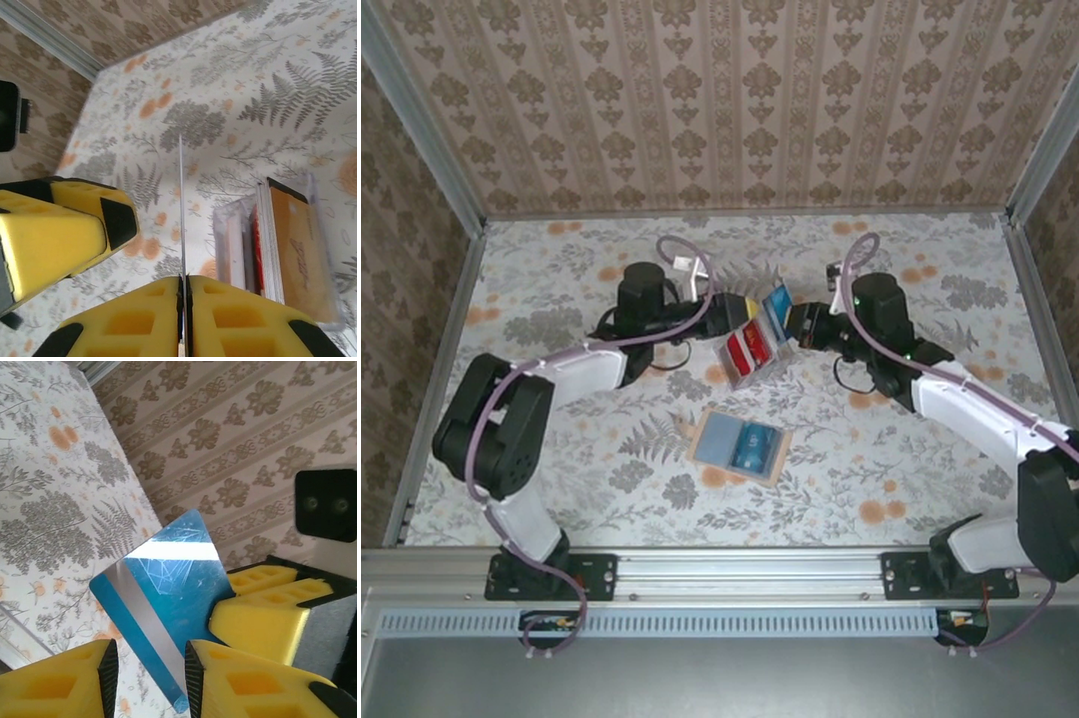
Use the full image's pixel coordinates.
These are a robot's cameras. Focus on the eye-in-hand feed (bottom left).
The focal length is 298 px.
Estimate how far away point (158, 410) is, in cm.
65.8
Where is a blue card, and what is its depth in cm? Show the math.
Position in the image: (163, 589)
Endpoints: (132, 649), (228, 581)
Span in the image = √((228 - 132)² + (649 - 581)²) = 118 px
Real span ≈ 5.3 cm
Depth = focal length × real span / span in the image = 298 × 5.3 / 118 = 13.4 cm
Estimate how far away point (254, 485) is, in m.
0.625
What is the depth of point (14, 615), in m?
0.263
